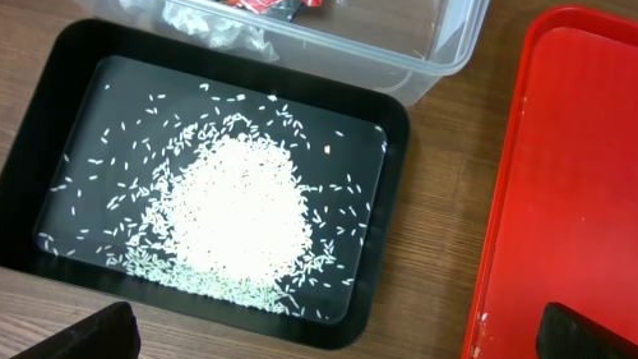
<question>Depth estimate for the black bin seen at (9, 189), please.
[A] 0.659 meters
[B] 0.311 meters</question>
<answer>B</answer>
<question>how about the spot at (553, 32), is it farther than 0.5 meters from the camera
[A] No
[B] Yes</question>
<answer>A</answer>
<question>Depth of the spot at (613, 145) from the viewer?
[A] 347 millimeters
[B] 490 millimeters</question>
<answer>A</answer>
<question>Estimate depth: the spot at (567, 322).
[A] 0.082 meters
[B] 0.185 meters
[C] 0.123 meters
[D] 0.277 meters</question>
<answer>A</answer>
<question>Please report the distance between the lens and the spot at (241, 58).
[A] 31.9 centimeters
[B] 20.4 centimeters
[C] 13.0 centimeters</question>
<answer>A</answer>
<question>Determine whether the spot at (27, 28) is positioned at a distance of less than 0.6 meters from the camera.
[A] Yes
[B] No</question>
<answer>A</answer>
